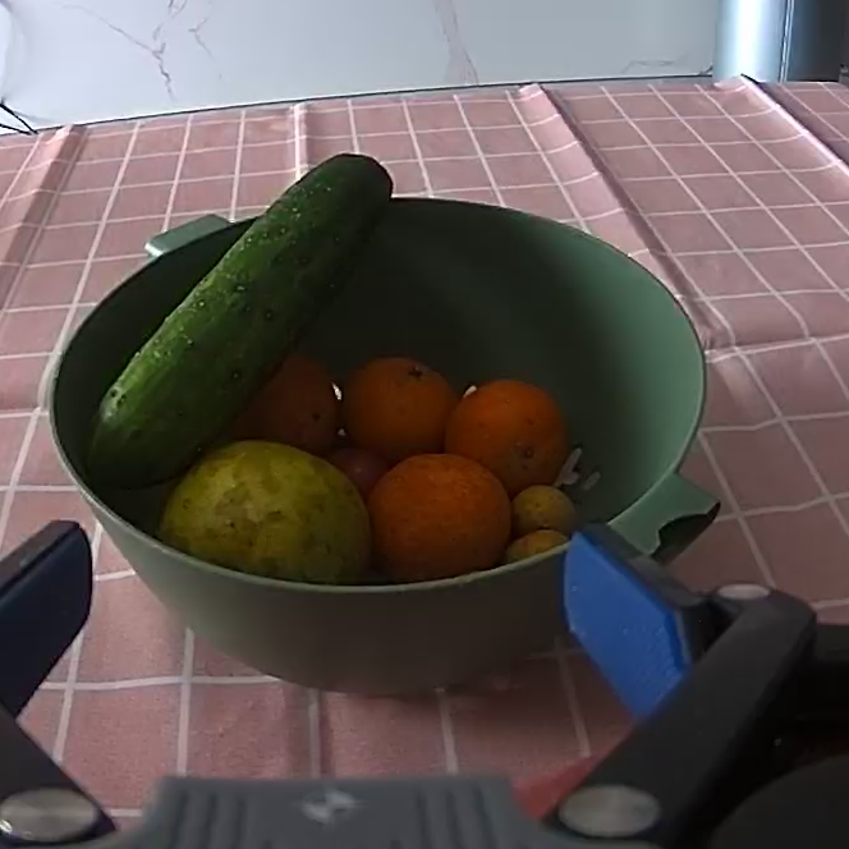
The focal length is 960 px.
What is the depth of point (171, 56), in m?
1.807
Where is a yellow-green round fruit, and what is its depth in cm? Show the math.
Position in the image: (265, 512)
Edges: (174, 489), (371, 532)
Size in the image = √((371 - 174)² + (532 - 489)²) = 202 px
Real size ≈ 5.9 cm
Distance from the camera = focal length × real size / size in the image = 960 × 5.9 / 202 = 28.0 cm
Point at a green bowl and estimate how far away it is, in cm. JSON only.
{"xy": [655, 345], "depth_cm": 30.2}
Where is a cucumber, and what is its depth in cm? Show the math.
Position in the image: (246, 320)
Edges: (192, 290), (282, 362)
Size in the image = √((282 - 192)² + (362 - 290)²) = 115 px
Real size ≈ 3.6 cm
Distance from the camera = focal length × real size / size in the image = 960 × 3.6 / 115 = 30.1 cm
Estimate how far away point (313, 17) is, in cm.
178.5
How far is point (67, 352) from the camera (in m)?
0.296
